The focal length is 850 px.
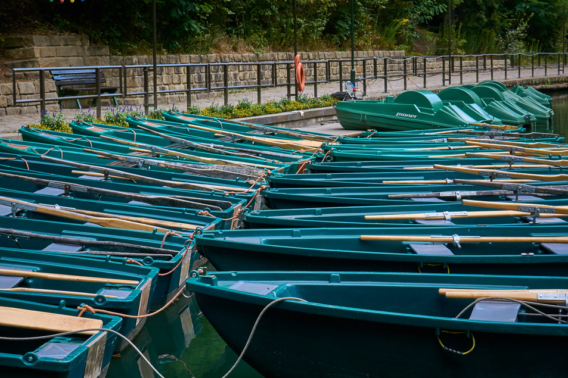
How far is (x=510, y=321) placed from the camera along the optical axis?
4.76m

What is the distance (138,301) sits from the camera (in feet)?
16.8

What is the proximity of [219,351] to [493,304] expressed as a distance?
89.8 inches

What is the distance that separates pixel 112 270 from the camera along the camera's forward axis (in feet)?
18.5

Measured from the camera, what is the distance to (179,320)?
278 inches

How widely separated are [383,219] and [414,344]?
2.35 meters

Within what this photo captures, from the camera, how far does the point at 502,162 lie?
10283 millimetres

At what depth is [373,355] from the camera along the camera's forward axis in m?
4.88

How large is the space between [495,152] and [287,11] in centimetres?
1814

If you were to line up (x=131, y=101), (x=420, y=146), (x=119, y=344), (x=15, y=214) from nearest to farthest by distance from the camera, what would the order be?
(x=119, y=344), (x=15, y=214), (x=420, y=146), (x=131, y=101)

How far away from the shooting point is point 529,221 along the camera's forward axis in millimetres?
7250

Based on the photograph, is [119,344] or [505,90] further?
[505,90]

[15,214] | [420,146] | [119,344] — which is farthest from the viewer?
[420,146]

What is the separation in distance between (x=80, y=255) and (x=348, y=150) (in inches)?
229

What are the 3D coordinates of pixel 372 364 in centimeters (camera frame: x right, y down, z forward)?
(51, 102, 492)

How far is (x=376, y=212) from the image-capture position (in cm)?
729

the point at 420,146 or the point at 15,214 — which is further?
the point at 420,146

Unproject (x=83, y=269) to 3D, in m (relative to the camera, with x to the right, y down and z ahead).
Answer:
(-1.31, 0.53, 5.49)

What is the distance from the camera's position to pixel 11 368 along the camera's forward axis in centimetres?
431

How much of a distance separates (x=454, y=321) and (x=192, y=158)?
6072 mm

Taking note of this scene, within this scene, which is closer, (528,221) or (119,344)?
(119,344)

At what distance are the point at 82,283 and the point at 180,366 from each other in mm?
1113

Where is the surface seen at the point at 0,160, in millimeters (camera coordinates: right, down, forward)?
(-3042, -307, 9066)
